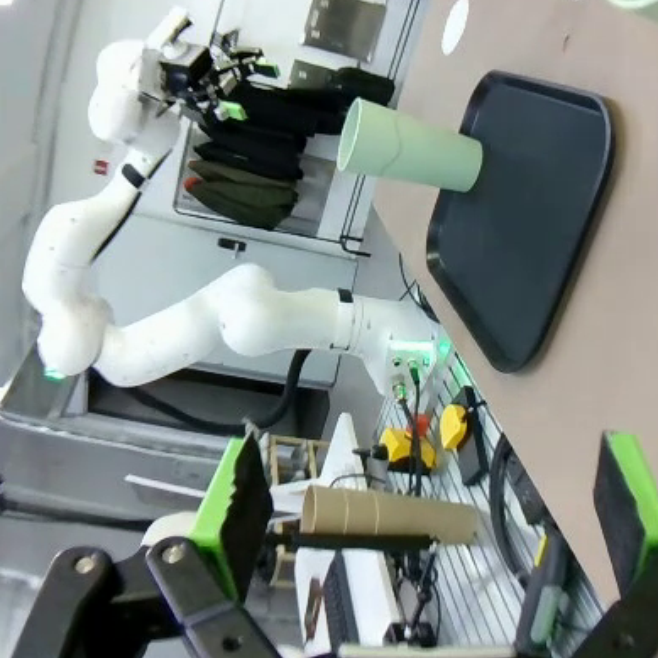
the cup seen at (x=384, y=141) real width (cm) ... 7.0
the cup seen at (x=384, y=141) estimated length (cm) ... 16.9
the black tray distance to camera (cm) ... 62.1
